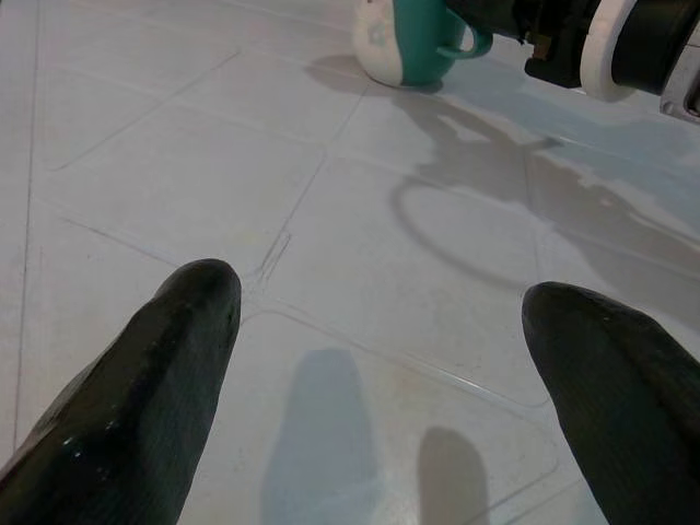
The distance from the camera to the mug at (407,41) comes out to 0.282 m.
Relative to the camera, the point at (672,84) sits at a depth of 0.188 m.
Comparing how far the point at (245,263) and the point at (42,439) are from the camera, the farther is the point at (245,263).
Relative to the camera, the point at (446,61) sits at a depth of 0.295 m.
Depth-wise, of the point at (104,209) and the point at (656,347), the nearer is the point at (656,347).
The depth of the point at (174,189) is 0.206 m.
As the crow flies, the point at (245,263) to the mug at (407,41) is 0.193 m.
